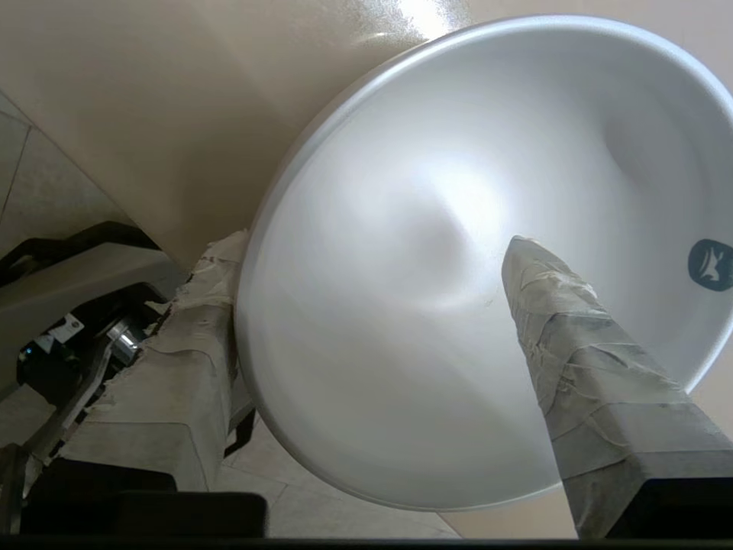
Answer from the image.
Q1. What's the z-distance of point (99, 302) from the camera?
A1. 88.3cm

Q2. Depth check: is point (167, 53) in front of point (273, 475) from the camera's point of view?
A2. yep

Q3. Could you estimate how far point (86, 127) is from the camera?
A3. 13.7cm

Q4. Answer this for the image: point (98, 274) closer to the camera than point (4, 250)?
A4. yep

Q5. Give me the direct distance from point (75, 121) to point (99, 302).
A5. 85.6cm

